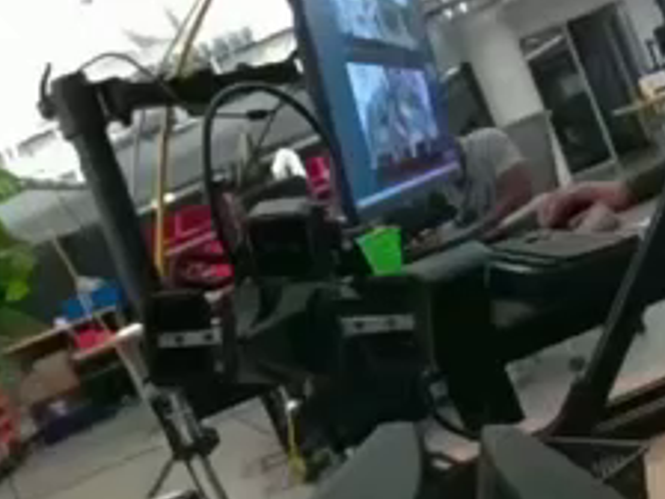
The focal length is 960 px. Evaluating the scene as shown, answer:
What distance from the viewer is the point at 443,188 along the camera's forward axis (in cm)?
122.7

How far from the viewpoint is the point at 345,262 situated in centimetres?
60.6

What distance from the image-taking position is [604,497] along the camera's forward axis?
83 mm

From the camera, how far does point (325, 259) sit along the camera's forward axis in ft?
1.951

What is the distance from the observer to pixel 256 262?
577 millimetres

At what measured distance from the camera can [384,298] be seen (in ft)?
1.869

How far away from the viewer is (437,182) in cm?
122.2

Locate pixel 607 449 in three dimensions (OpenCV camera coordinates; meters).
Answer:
(0.175, 0.128, 0.601)

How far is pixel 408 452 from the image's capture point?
0.096m

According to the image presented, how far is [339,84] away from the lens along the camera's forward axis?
1.107 m
